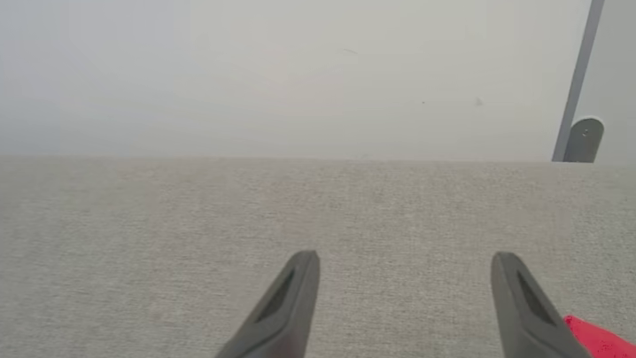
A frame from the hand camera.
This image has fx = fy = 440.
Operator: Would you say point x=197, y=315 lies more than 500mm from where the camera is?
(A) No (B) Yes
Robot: A
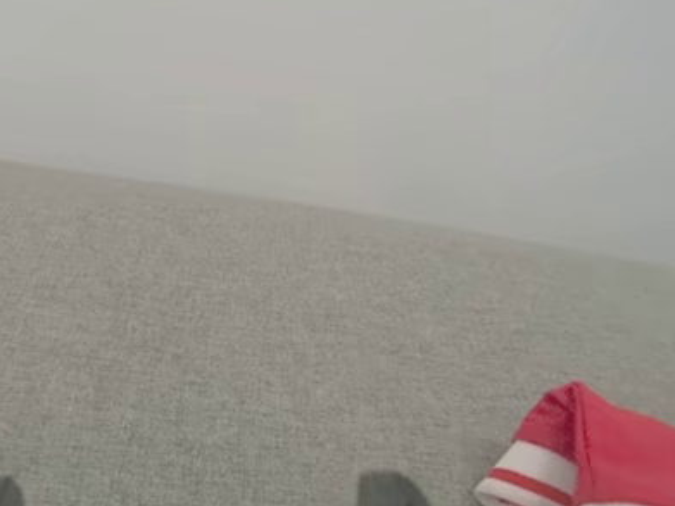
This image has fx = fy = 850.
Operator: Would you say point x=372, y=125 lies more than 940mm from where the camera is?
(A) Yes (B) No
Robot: B
